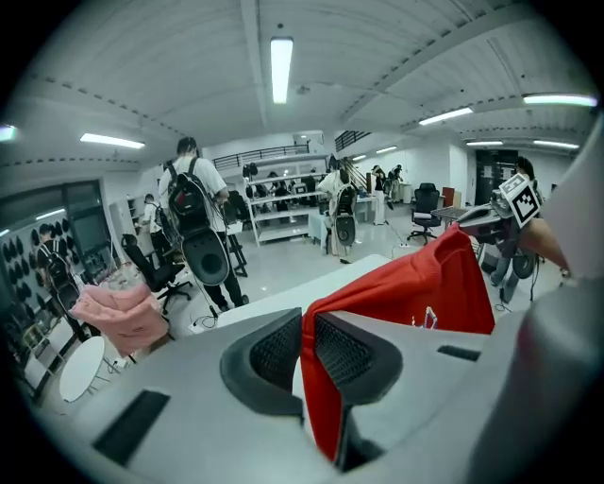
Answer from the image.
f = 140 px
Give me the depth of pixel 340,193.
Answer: 1.94 meters
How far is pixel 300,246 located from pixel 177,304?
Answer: 2.34 meters
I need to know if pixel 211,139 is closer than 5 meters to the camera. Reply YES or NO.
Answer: YES
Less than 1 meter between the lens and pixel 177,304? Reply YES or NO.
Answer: NO
